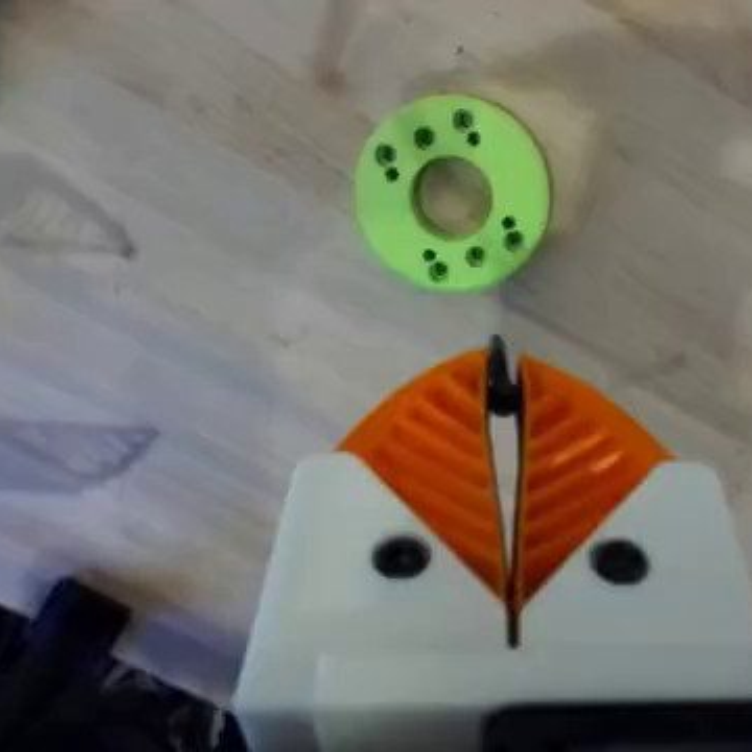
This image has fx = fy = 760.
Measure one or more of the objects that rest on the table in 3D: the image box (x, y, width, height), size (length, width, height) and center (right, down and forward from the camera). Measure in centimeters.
1. green plastic object: [355, 96, 196, 196]; [8.7, 8.5, 2.1]; [3.6, -8.5, 35.3] cm

